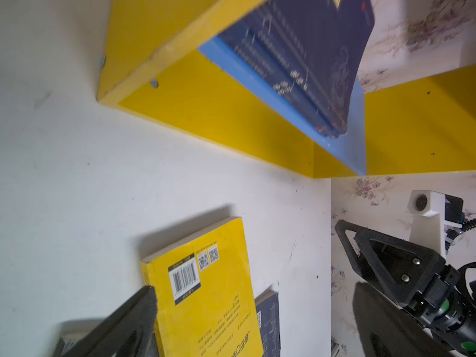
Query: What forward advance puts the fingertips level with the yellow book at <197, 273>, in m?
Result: 0.108 m
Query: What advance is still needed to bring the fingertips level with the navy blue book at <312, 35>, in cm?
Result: 11.4 cm
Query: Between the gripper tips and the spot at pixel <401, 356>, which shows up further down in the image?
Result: the spot at pixel <401, 356>
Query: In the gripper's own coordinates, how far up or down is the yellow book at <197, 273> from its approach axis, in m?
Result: down: 0.113 m
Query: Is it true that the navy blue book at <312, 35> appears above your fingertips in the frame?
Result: yes
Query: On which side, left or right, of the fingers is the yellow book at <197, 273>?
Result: left
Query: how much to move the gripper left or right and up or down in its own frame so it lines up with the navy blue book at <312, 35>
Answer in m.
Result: right: 0.043 m; up: 0.108 m
